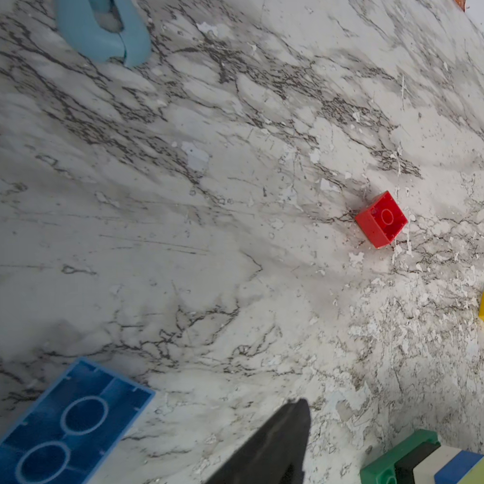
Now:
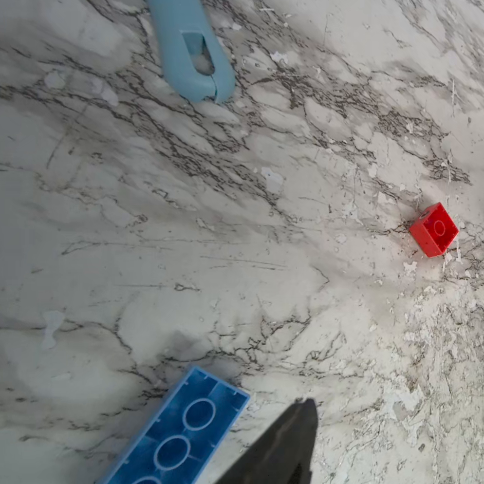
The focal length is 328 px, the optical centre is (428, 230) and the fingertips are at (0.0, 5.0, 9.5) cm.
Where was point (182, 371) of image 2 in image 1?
[66, 367]
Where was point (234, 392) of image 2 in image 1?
[135, 388]
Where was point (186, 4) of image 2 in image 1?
out of view
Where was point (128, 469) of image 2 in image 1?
out of view
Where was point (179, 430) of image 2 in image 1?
[55, 435]
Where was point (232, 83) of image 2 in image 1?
[147, 48]
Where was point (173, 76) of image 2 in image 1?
[68, 30]
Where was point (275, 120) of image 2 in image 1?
[200, 93]
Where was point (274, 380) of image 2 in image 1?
[192, 377]
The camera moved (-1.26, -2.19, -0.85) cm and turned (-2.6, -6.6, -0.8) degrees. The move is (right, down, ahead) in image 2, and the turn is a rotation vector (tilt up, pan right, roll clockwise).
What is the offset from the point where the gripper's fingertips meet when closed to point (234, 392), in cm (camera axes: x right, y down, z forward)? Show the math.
Match in image 1: (135, 388)
Lens distortion: small
With the camera's turn undone = (135, 388) rotated by (2.6, 6.6, 0.8) degrees = (200, 354)
Shift in y = 354 - 392 = -38 px
Pixels from centre = 354 - 230 = 124 px
Depth = (focal length * move down - pixels from centre * move ahead) / shift = (328 * (-2.19) - 124 * (-0.85)) / (-38) = (-718.32 - (-105.4)) / (-38) = -612.92 / (-38) = 16.1 cm
Right of the camera ~ -9.5 cm
Down from the camera ~ 7.4 cm
From the fingertips = (right, down, depth) - fingertips = (-9.5, 7.4, 16.1) - (0.0, 5.0, 9.5) = (-9.5, 2.4, 6.6) cm
Is that point where the fingertips would close? no
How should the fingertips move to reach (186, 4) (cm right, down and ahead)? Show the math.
Match in image 1: out of view, so can't triangulate
Depth ~ 19.4 cm
Right of the camera ~ -14.4 cm
Down from the camera ~ -12.6 cm
From the fingertips = (right, down, depth) - fingertips = (-14.4, -12.6, 19.4) - (0.0, 5.0, 9.5) = (-14.4, -17.6, 9.9) cm
Is that point where the fingertips would close? no
